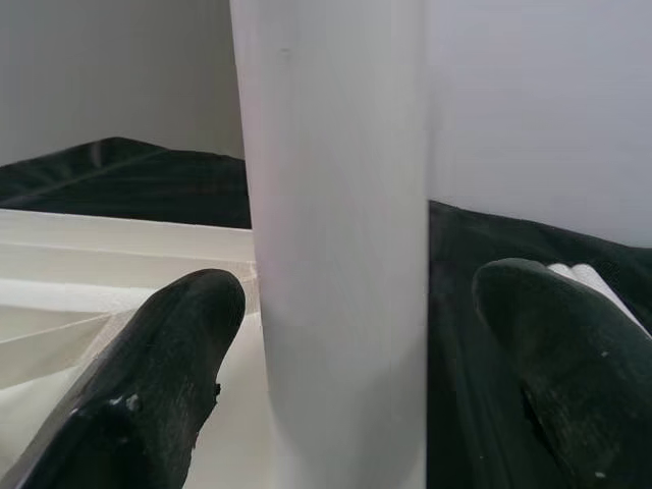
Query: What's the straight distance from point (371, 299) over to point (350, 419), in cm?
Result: About 2.7 centimeters
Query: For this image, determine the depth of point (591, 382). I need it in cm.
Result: About 6.2 centimeters
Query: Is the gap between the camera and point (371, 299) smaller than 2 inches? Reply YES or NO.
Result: NO
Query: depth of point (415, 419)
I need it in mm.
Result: About 96 millimeters
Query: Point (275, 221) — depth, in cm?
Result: About 8.6 centimeters
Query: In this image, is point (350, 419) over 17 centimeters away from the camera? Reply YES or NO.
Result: NO
